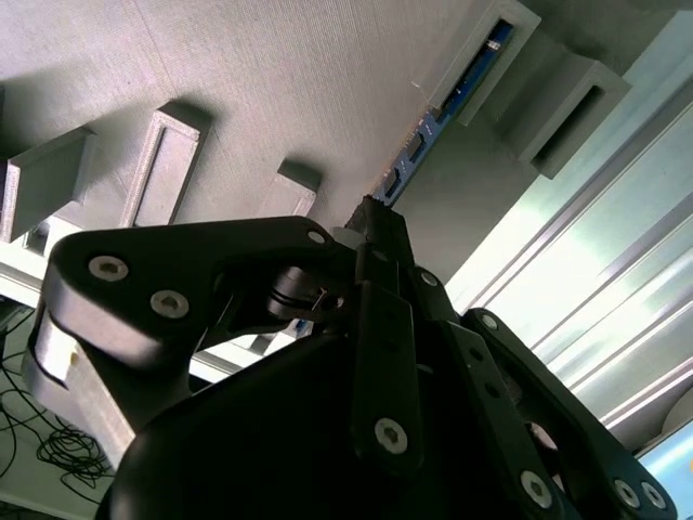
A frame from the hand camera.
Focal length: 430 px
Could you estimate how far point <218, 311> is from the camera in mm? A rough figure will do. Spell it out. Answer: Ninety-six millimetres
is point <488, 255> nearer to camera compared to point <74, 158> Answer: No
How far does point <147, 224> lie from the point of view of this shot in mm? A rough figure will do. Spell it out. Answer: One hundred seventy-six millimetres
What's the distance from my viewpoint to point <585, 190> in mm? A rough figure will do. Spell it out. Answer: One hundred seventy-five millimetres
Give me the range from the camera to point <18, 75>. I need it in mm. A rough figure will do. Spell it out. Answer: One hundred fifty-five millimetres
Could you tell me how far apart point <218, 311> and point <18, 75> really are in mm? A rough figure will do. Spell it out. Answer: One hundred thirty-four millimetres
What distance is point <383, 35> from the camera at in mm? A rough figure will do. Spell it out. Answer: One hundred forty-two millimetres
